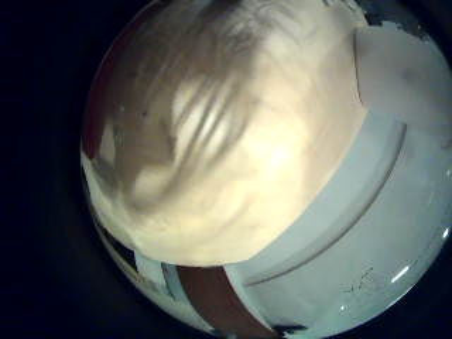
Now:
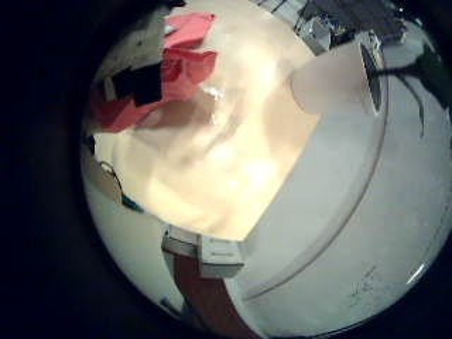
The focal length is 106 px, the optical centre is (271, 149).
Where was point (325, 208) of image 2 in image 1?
[333, 207]
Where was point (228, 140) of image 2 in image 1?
[212, 182]
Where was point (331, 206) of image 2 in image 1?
[339, 206]
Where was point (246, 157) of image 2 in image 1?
[261, 200]
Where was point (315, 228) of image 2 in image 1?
[320, 226]
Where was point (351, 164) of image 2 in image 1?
[366, 162]
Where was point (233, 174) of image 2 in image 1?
[236, 227]
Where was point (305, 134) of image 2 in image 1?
[352, 138]
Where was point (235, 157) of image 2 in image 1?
[236, 208]
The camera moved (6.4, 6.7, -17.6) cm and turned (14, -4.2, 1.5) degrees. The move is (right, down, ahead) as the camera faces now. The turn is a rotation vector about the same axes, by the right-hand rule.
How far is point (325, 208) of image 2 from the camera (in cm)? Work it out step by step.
Same point in image 1: (333, 207)
Lens distortion: too large to triangulate
Depth by eye ~ 56.6 cm
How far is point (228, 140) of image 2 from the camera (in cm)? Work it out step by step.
Same point in image 1: (212, 182)
Lens distortion: too large to triangulate
Depth by eye ~ 24.6 cm
